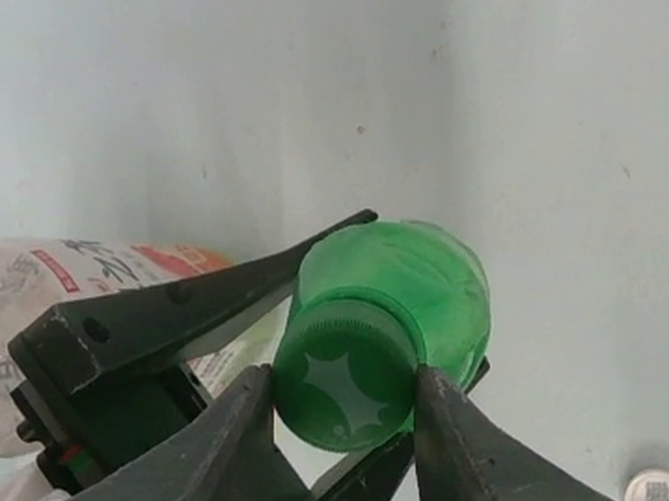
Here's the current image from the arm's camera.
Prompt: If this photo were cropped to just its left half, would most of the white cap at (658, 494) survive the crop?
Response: no

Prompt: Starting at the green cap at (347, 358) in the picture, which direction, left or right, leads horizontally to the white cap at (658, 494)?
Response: right

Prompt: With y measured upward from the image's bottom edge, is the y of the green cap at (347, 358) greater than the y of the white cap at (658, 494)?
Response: yes

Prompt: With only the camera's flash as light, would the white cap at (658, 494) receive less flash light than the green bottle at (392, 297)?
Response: yes

